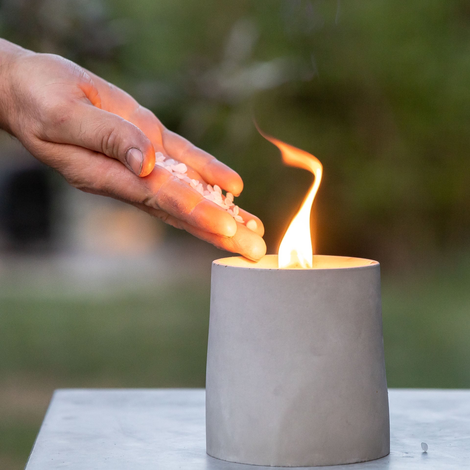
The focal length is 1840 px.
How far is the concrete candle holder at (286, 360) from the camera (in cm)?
122.2
